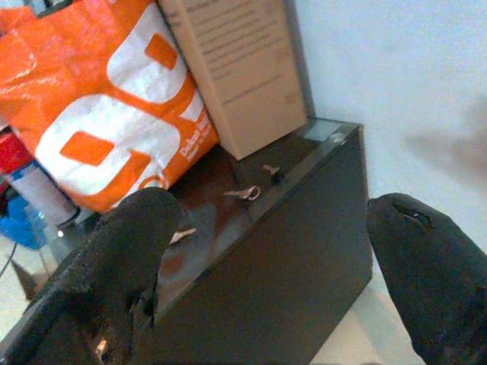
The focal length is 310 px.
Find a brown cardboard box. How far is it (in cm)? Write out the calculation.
Pixel: (233, 42)
Edge pixels: (196, 81), (289, 40)
Size in the image = √((289 − 196)² + (81 − 40)²) = 102 px
True size ≈ 17.9 cm
Distance = focal length × true size ÷ size in the image = 310 × 17.9 ÷ 102 = 54.4 cm
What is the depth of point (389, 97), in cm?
53.7
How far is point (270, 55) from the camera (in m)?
0.538
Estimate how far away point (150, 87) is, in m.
0.508
